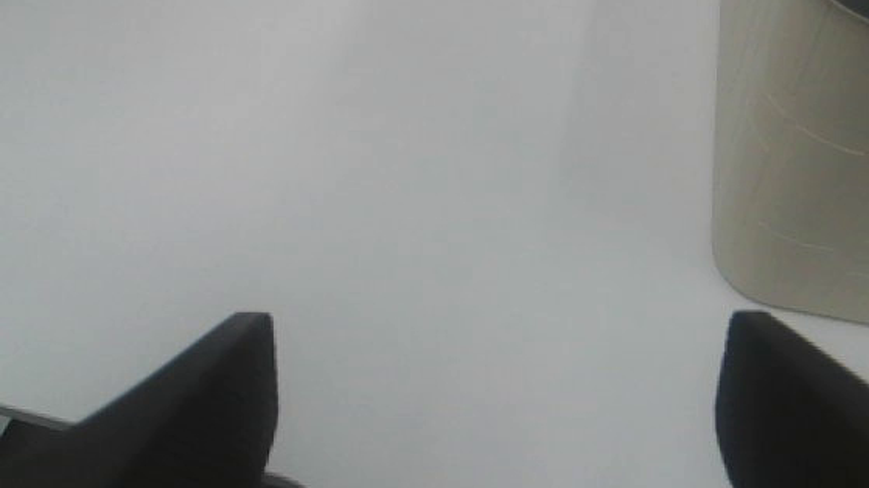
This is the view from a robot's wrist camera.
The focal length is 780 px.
Left or right of the claw is the beige basket at 840,163?
=> Right.
how far do the fingers have to go forward to get to the beige basket at 840,163
=> 0.170 m.
